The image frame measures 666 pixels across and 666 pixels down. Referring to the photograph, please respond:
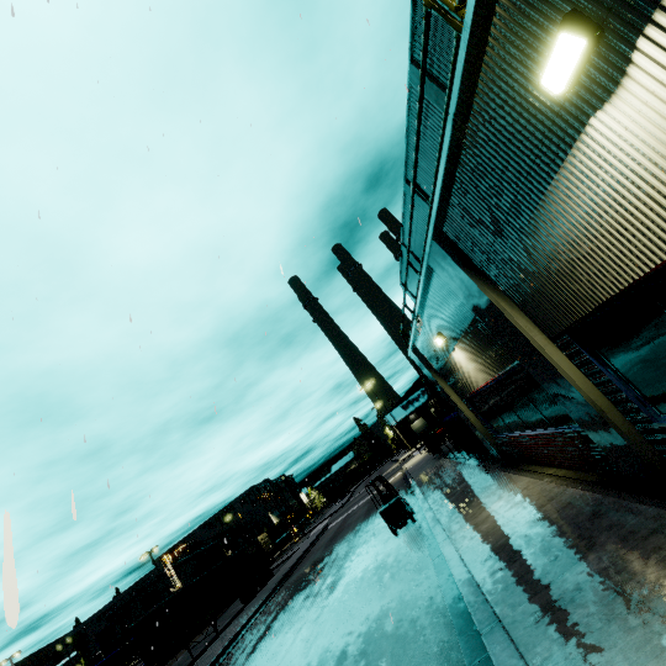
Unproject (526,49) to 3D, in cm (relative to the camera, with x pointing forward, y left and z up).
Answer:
(339, -158, 230)

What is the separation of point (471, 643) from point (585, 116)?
653 centimetres

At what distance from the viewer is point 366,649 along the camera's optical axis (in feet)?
25.4

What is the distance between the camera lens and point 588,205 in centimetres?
380

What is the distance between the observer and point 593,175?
3562 millimetres

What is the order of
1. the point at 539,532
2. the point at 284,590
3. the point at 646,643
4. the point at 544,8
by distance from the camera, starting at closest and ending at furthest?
the point at 544,8, the point at 646,643, the point at 539,532, the point at 284,590

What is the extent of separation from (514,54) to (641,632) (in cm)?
523

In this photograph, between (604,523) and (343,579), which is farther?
(343,579)

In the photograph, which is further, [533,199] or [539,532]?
[539,532]

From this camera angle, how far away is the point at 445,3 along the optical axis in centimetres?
395

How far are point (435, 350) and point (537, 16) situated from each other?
9.71 metres

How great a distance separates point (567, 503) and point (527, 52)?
6948mm

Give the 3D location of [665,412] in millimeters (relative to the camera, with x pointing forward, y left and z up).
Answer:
(4913, -4136, -1005)

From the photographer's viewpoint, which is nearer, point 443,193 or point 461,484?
point 443,193

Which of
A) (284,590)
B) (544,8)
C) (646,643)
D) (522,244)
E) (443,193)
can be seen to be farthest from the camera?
(284,590)

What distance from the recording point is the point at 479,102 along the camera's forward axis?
420cm

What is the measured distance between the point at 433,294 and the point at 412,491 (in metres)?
17.9

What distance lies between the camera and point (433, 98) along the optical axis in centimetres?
1794

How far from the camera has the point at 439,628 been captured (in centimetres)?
657

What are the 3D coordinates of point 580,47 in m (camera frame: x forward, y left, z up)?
(2.86, -1.70, 1.96)

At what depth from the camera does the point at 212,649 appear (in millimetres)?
19381

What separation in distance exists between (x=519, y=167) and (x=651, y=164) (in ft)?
4.44

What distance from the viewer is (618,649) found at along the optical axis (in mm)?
3477
